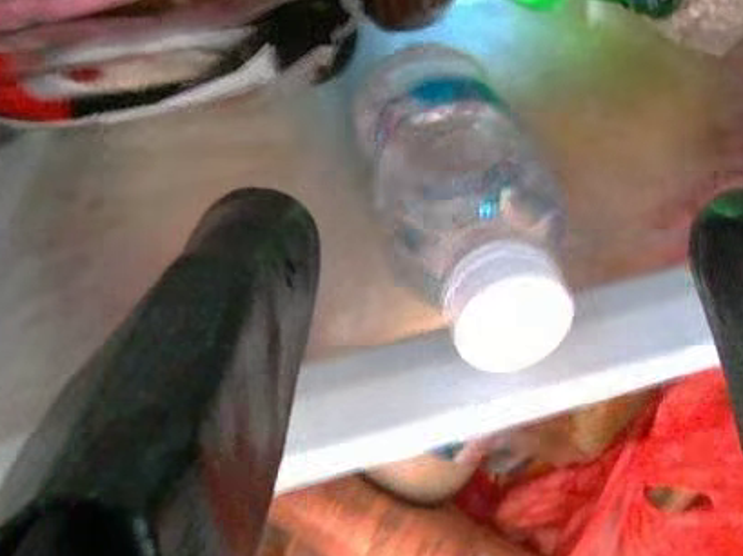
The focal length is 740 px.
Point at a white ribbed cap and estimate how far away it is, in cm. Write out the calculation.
Pixel: (507, 295)
Edge pixels: (482, 248), (531, 363)
Apparent size = √((531 − 482)² + (363 − 248)²) = 125 px
True size ≈ 3.3 cm
Distance from the camera = focal length × true size / apparent size = 740 × 3.3 / 125 = 19.5 cm
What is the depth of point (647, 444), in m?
0.32
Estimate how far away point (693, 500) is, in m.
0.31
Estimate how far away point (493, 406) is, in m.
0.19
